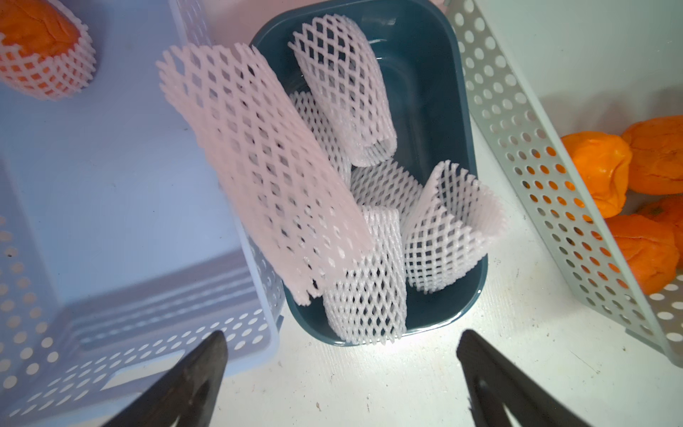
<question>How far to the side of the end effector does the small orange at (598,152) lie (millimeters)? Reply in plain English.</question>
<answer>207 mm right to line up with the small orange at (598,152).</answer>
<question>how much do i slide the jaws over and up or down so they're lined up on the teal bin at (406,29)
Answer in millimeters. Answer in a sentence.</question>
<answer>I'd say 52 mm right and 124 mm up.</answer>
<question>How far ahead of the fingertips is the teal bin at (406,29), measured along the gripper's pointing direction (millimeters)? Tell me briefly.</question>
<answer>Roughly 176 mm ahead of the tips.</answer>
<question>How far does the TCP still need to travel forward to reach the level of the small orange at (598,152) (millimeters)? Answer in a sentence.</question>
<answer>That'd be 129 mm.</answer>
